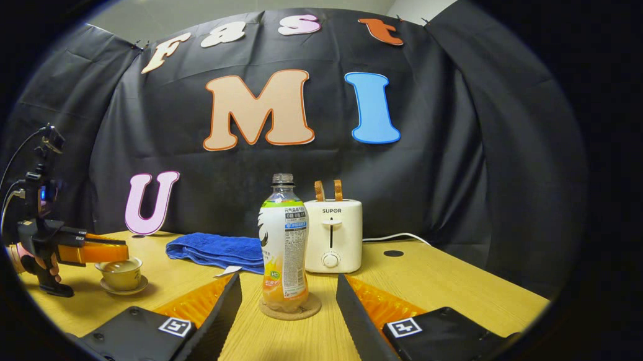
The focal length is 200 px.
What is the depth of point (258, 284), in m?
0.35
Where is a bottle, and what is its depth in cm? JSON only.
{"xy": [283, 212], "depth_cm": 22.8}
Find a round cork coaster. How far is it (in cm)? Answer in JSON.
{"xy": [310, 306], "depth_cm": 25.7}
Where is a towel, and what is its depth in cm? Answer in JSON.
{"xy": [220, 251], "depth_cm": 48.3}
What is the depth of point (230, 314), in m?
0.10
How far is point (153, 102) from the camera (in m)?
0.70
